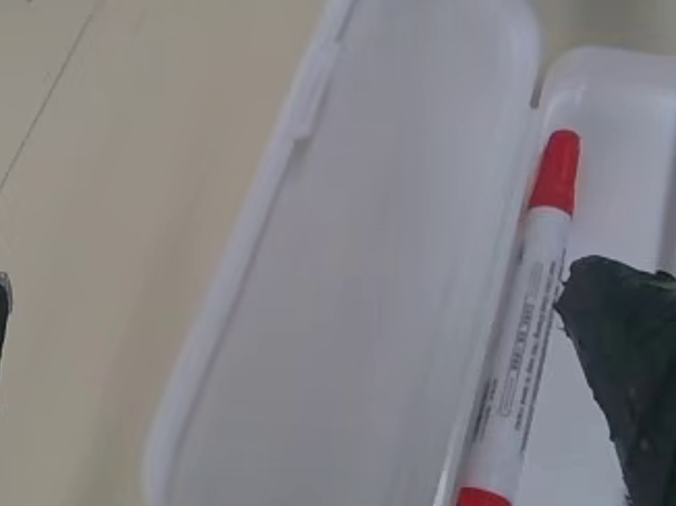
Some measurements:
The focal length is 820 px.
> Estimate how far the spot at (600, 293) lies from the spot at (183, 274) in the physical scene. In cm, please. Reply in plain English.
Somewhere around 20.1 cm.
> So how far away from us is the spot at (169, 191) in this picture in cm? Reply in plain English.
Estimated at 30.1 cm.
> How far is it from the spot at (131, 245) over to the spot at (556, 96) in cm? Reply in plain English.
About 15.8 cm.
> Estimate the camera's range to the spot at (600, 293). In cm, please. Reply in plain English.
Roughly 9.9 cm from the viewpoint.
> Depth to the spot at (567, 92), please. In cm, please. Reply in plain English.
Maybe 29.4 cm.
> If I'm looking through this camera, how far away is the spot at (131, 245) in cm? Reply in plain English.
Its depth is about 29.1 cm.
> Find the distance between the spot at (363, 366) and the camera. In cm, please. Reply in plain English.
21.2 cm.
